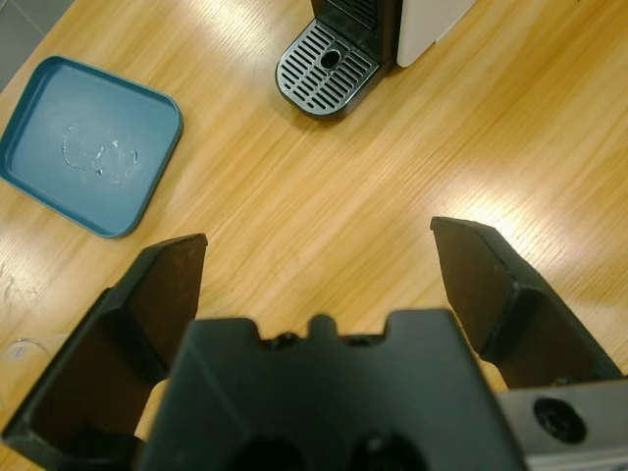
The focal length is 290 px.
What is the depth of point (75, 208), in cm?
33.3
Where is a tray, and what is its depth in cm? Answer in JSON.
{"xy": [88, 142], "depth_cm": 33.7}
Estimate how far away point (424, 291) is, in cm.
26.5
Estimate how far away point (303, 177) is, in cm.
29.3
